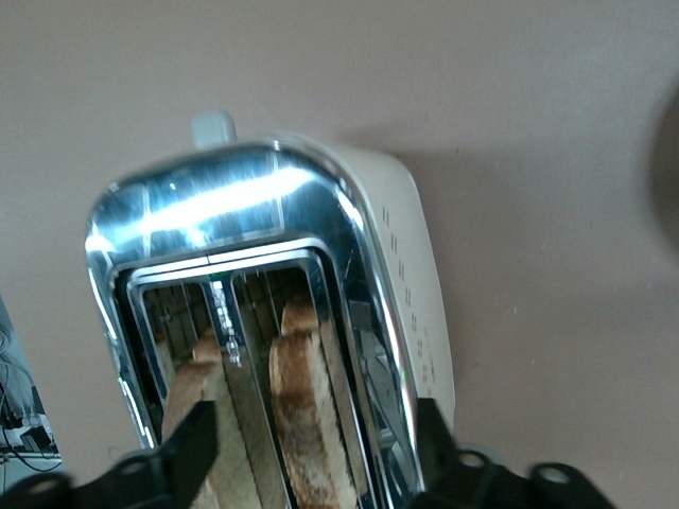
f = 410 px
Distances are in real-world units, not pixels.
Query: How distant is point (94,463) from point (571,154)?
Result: Approximately 61.0 cm
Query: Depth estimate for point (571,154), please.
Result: Approximately 29.3 cm
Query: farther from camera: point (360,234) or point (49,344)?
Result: Point (49,344)
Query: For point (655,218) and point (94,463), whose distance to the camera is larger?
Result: Point (94,463)
